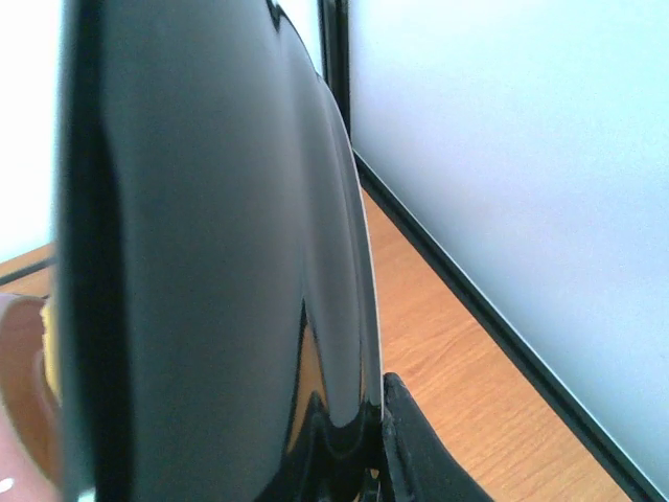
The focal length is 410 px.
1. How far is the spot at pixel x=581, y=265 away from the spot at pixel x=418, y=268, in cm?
I get 17.3 centimeters.
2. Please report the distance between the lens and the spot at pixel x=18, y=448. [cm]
Depth: 23.7 centimeters.
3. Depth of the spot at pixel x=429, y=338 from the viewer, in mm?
Looks like 433 millimeters.
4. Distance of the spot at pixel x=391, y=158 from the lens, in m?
Somewhere near 0.585 meters.
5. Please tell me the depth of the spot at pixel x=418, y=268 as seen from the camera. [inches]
That's 19.1 inches.
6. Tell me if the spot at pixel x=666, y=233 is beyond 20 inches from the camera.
No.
